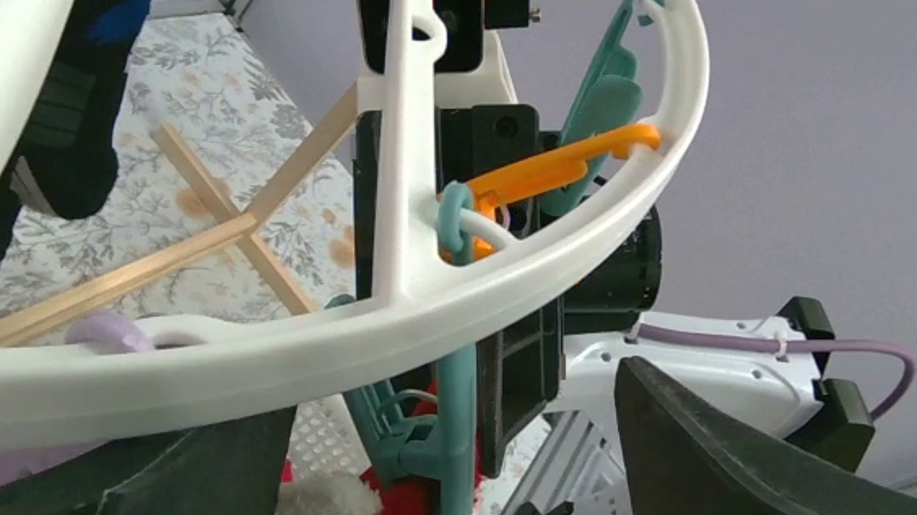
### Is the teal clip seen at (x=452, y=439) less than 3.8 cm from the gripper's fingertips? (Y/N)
Y

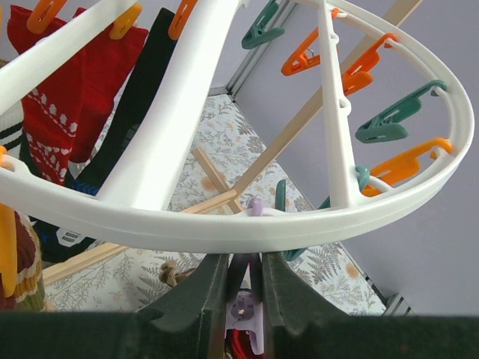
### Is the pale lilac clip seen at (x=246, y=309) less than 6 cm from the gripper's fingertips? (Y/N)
Y

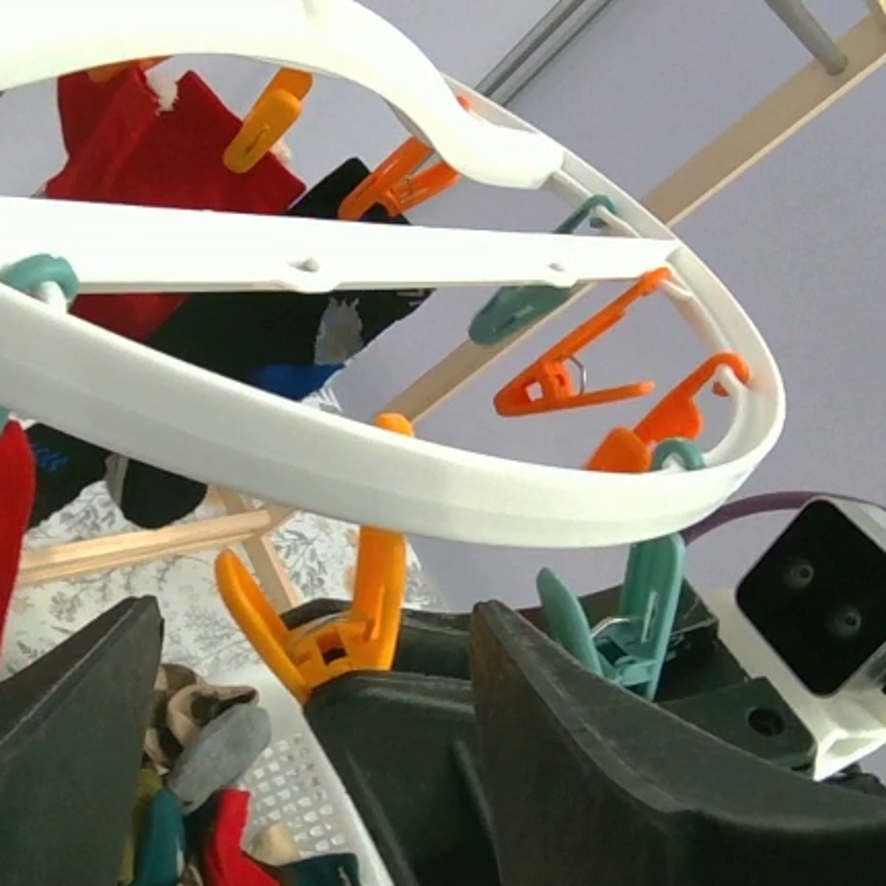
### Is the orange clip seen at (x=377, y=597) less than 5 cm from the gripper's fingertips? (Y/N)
Y

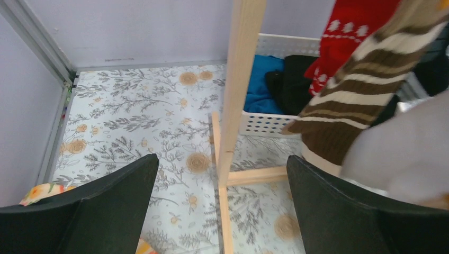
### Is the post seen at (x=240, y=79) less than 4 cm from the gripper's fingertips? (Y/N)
N

